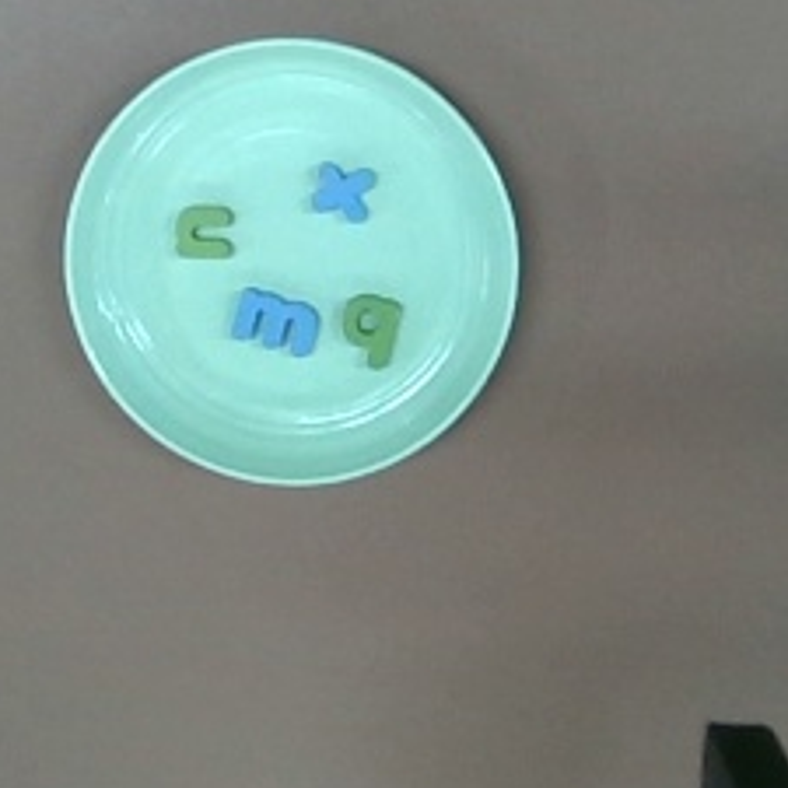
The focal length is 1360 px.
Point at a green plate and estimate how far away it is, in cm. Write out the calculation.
Position in the image: (453, 257)
Edges: (64, 262), (520, 262)
Size in the image = 520 - 64 = 456 px
Physical size ~ 20.1 cm
Depth = focal length * physical size / size in the image = 1360 * 20.1 / 456 = 59.9 cm
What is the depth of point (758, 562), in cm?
64.6
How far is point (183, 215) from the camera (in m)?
0.613
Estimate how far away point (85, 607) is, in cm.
65.7
